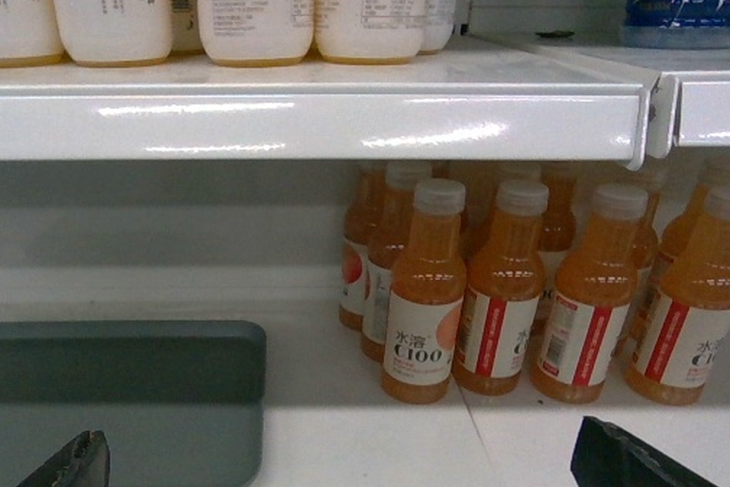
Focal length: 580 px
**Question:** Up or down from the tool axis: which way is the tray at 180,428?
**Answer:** down

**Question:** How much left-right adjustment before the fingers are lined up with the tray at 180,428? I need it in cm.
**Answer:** 10.1 cm left

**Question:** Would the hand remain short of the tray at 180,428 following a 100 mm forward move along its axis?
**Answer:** yes

